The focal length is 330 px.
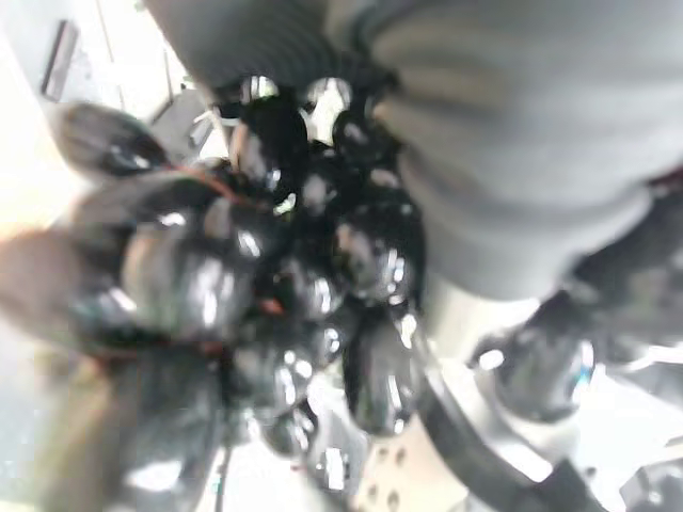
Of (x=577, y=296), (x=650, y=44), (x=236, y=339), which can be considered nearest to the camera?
(x=650, y=44)

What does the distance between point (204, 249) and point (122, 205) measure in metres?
0.026

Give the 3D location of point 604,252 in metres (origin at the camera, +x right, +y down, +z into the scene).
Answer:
(0.073, -0.007, 0.096)

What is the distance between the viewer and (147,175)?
3.79 inches

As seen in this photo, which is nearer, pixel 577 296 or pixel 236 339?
pixel 236 339

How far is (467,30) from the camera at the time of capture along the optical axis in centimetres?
4.7

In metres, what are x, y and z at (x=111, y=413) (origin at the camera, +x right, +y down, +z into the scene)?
(-0.045, 0.026, 0.064)

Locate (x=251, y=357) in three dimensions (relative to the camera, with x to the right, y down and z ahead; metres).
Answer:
(-0.024, 0.020, 0.082)

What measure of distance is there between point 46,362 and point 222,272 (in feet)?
0.224

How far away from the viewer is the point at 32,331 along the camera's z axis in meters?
0.083

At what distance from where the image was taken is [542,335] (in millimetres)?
108

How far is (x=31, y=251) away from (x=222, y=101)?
6.0cm

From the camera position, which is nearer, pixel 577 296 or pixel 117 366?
pixel 117 366

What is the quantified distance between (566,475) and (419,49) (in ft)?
0.543

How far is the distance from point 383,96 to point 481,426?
0.130 meters

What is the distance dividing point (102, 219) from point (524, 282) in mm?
111

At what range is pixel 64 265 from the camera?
8.0 centimetres

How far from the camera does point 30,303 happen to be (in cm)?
7.9

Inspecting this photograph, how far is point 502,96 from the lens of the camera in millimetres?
50

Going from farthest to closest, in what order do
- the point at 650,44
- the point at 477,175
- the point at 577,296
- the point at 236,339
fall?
1. the point at 577,296
2. the point at 236,339
3. the point at 477,175
4. the point at 650,44

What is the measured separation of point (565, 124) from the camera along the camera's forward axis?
0.049 metres

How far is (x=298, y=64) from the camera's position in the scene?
0.075m
